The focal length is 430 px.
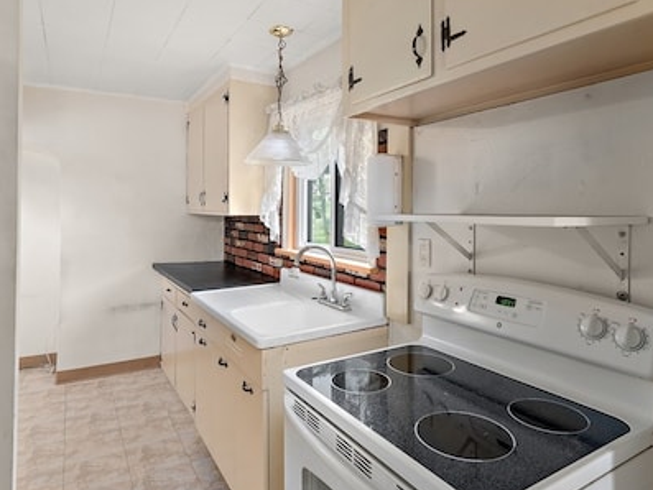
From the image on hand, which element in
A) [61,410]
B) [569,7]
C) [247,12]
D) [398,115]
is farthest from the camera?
[61,410]

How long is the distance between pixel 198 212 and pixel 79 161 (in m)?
1.02

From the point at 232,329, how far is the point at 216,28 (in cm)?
158

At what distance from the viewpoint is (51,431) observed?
280cm

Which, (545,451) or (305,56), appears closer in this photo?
(545,451)

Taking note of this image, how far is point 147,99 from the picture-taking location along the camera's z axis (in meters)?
3.71

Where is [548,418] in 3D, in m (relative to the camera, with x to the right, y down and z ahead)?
(0.58, 0.45, 1.14)

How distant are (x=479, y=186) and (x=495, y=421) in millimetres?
795

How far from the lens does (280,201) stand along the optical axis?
115 inches

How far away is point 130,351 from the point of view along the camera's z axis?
377 centimetres

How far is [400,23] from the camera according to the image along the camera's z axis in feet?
4.35

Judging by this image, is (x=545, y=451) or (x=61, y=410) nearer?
(x=545, y=451)

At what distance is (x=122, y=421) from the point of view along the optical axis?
2927 millimetres

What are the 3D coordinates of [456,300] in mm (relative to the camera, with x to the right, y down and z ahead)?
(454, 189, 1521)

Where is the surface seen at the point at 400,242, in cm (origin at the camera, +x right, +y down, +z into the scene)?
(31, -1, 183)

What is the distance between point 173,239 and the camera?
390 centimetres

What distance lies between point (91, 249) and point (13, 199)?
2592mm

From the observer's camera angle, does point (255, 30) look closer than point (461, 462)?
No

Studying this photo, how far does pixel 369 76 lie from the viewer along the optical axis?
4.84ft

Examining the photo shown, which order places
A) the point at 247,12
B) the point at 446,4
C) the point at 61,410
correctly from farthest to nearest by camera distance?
the point at 61,410 > the point at 247,12 > the point at 446,4

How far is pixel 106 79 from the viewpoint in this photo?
3.18 meters

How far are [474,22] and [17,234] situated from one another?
4.51ft

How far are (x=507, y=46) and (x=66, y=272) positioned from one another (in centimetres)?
360
